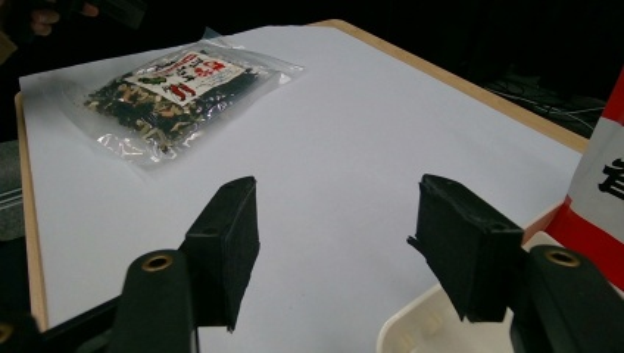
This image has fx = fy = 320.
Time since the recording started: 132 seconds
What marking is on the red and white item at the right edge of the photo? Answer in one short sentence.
It has part of a black written character on its white area.
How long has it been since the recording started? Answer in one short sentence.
It has been 132 seconds since the recording started.
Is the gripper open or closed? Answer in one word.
Open
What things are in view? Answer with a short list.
Gripper fingers, clear plastic bag of food, white-topped table, cream-coloured container, red and white item
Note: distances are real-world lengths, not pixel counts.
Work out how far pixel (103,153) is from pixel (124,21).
164 mm
